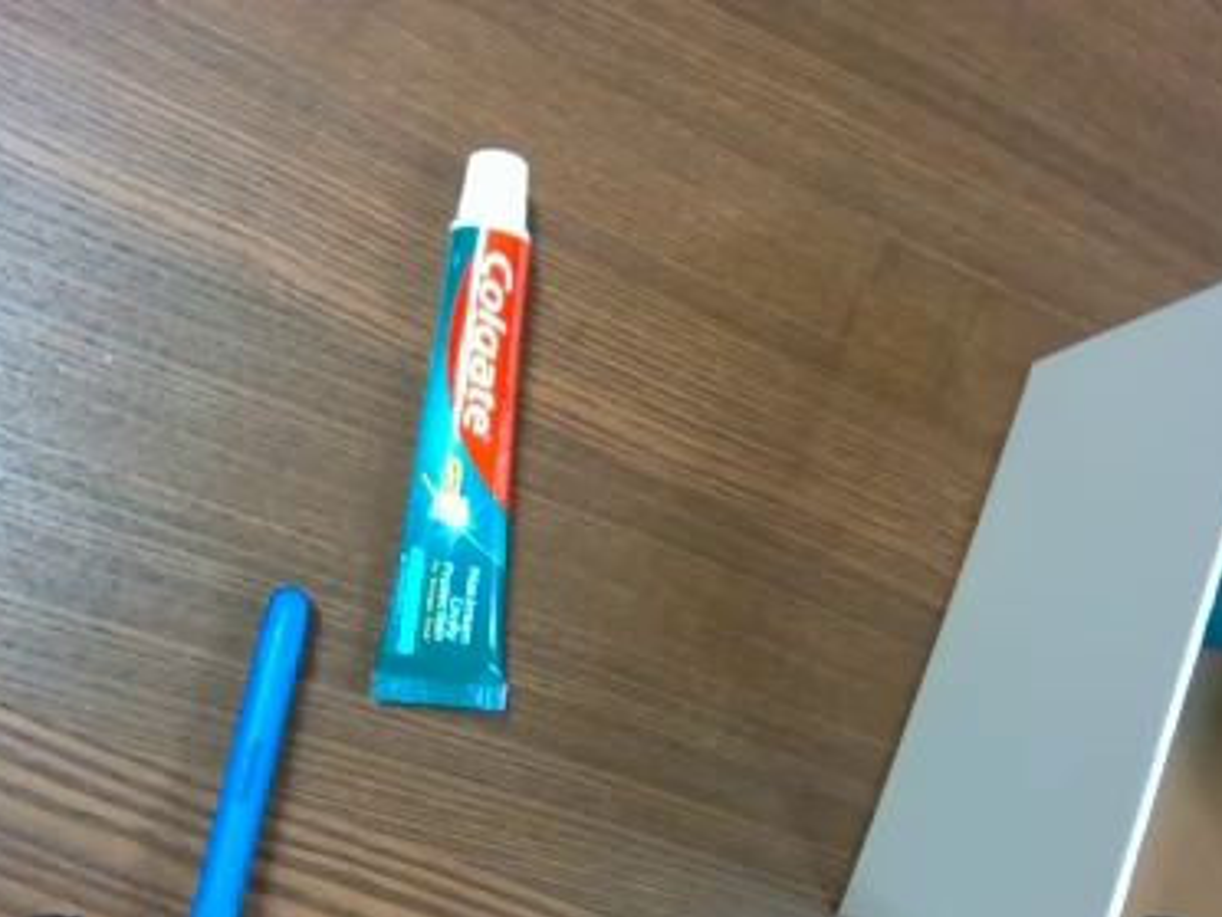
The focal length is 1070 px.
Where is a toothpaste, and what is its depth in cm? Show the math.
Pixel: (438, 655)
Edge pixels: (440, 705), (464, 180)
Apparent span = √((464 - 440)² + (705 - 180)²) = 526 px
Physical span ≈ 13.6 cm
Depth = focal length × physical span / apparent span = 1070 × 13.6 / 526 = 27.7 cm
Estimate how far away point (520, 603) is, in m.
0.287
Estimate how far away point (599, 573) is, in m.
0.294
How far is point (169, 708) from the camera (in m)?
0.260
